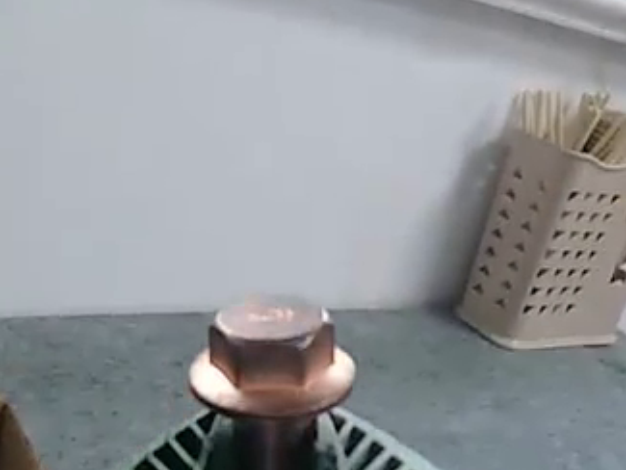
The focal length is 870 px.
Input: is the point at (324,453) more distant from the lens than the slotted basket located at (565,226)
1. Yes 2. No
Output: 2
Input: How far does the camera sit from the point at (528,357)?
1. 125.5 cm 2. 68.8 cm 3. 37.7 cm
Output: 2
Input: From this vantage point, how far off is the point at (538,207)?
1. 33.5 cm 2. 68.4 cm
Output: 2
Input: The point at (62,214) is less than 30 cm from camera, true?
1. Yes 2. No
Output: 2
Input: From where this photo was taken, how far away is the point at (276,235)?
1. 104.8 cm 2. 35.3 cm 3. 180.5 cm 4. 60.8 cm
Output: 4
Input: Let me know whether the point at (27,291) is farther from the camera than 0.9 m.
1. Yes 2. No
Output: 2
